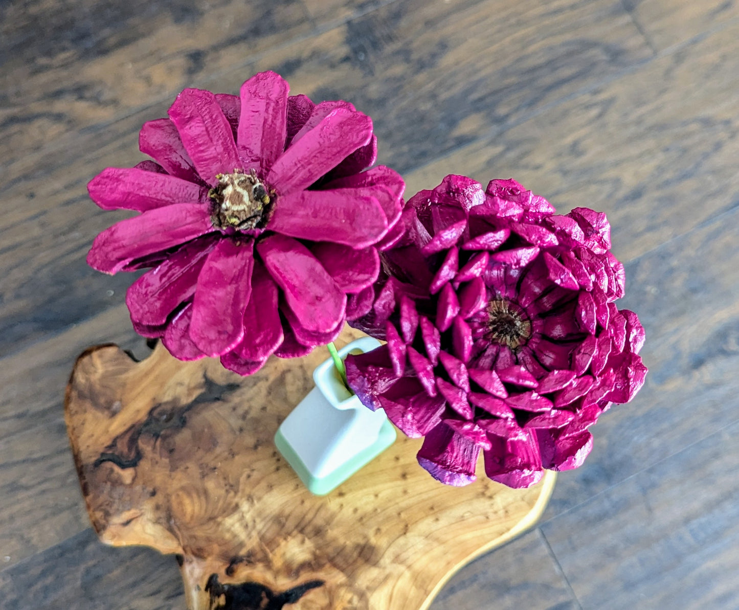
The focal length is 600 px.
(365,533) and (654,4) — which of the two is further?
(654,4)

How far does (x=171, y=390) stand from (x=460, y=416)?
386mm

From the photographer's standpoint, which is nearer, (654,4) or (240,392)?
(240,392)

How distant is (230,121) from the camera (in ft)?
0.89

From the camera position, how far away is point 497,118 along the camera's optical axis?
0.89m

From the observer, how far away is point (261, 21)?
35.7 inches

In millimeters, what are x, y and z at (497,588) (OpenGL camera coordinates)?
(174, -386, -820)

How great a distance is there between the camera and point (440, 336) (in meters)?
0.25

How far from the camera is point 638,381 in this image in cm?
27

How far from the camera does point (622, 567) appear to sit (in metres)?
0.83

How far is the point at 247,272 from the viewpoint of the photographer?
0.23 meters

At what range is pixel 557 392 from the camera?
247mm

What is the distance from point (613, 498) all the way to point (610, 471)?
4 cm

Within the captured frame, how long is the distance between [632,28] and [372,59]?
1.31ft

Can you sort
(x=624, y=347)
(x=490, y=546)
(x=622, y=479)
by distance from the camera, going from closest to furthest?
(x=624, y=347) < (x=490, y=546) < (x=622, y=479)

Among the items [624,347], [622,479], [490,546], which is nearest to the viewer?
[624,347]

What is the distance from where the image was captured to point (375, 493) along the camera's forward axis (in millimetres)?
552

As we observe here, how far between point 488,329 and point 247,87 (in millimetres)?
150

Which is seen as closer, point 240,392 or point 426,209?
point 426,209

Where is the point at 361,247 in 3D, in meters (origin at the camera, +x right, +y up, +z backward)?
(0.00, 0.02, -0.22)

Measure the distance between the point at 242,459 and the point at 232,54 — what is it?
2.05 ft

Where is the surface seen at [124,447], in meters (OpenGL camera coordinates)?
(-0.22, -0.13, -0.55)

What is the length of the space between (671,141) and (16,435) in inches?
40.3
